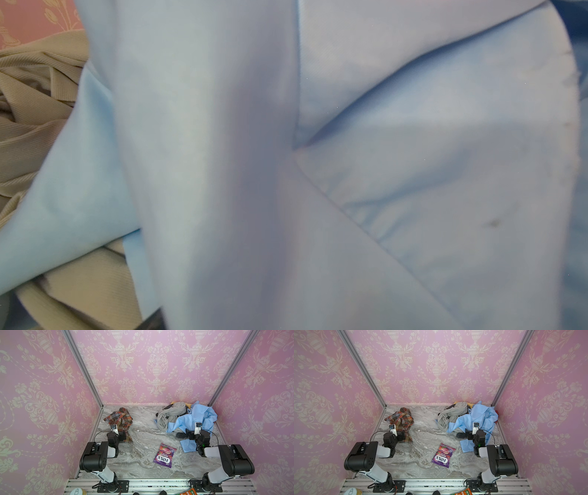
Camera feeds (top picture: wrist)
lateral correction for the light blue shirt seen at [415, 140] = Right
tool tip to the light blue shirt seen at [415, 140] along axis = 7 mm
